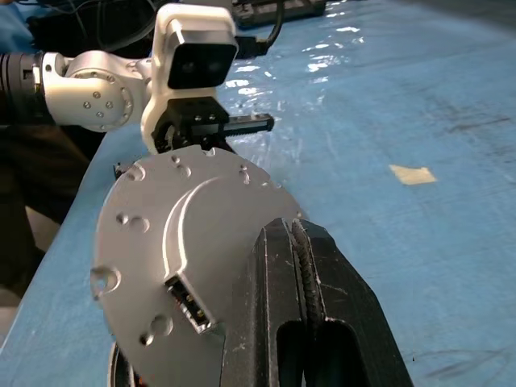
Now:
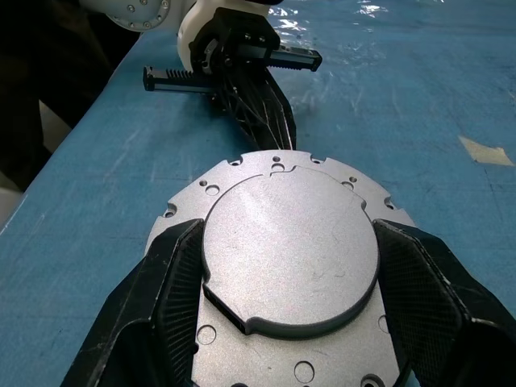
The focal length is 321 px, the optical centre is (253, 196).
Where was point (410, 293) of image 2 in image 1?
on the gripper
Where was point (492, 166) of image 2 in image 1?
[420, 185]
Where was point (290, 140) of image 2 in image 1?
hidden
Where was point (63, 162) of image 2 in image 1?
[46, 275]
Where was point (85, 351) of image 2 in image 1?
on the gripper
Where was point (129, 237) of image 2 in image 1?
hidden
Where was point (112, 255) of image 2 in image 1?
[99, 354]
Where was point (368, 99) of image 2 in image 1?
[307, 149]
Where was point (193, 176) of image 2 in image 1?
hidden
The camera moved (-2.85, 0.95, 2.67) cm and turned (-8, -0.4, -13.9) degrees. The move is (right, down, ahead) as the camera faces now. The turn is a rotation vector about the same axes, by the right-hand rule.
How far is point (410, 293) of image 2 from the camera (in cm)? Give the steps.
Match in image 1: it moves with the camera, so can't triangulate
Depth by eye ≈ 7.9 cm
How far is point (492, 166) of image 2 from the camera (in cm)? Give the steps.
Match in image 1: (420, 185)
Lens distortion: small
Corrected for the turn = (420, 185) rotated by (8, 0.4, 13.9) degrees = (427, 181)
Shift in x = 427 - 492 = -65 px
Pixels from centre = 427 - 253 = 174 px
Depth = (focal length * move right - pixels from centre * move ahead) / shift = (321 * (-2.85) - 174 * 2.67) / (-65) = (-914.85 - 464.58) / (-65) = -1379.43 / (-65) = 21.2 cm
